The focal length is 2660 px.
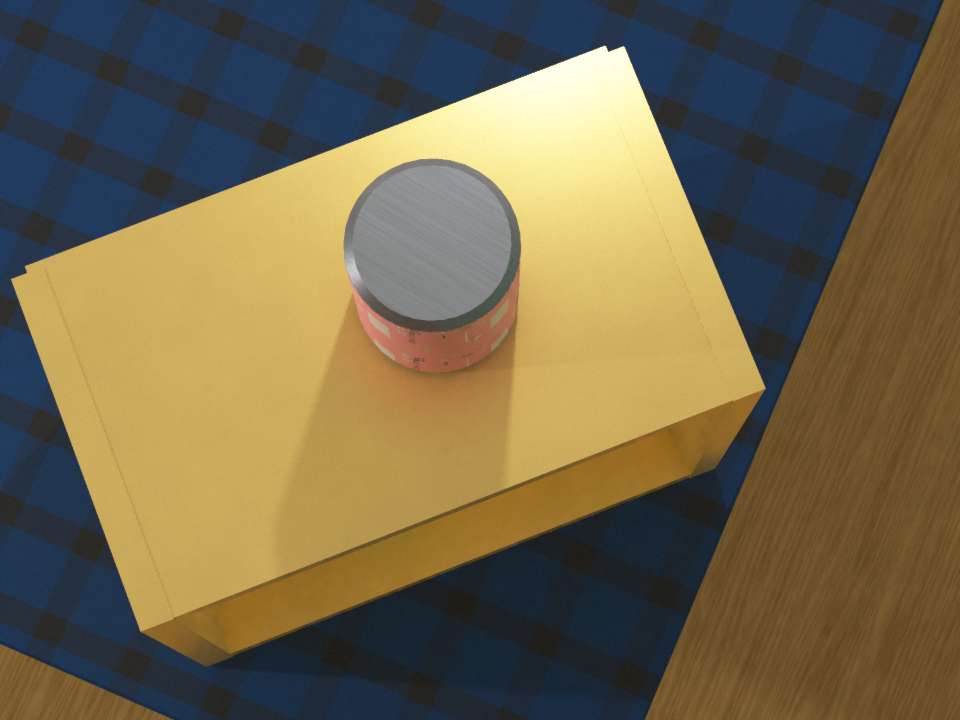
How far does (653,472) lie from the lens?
1463 millimetres

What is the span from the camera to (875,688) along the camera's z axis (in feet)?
7.523

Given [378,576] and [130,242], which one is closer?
[130,242]

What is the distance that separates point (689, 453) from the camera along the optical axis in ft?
4.701

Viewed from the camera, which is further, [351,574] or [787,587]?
[787,587]

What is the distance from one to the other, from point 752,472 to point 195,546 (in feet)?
3.900

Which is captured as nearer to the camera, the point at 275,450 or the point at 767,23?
the point at 275,450

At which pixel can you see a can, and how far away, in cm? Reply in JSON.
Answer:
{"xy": [434, 264], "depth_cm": 110.3}

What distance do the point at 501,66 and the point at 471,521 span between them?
26.3 centimetres

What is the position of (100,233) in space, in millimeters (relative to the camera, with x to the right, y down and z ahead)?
(-214, -71, 1503)

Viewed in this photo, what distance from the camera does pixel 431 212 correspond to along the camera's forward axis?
1.107 meters

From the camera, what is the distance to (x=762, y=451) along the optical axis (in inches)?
91.68

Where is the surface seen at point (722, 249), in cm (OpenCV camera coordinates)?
(13.7, -6.2, 150.0)

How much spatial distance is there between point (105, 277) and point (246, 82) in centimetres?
32.8

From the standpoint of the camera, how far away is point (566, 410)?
1.204 m

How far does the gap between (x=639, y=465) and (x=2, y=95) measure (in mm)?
420

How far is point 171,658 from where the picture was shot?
4.798ft

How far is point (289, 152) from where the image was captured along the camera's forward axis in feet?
4.957
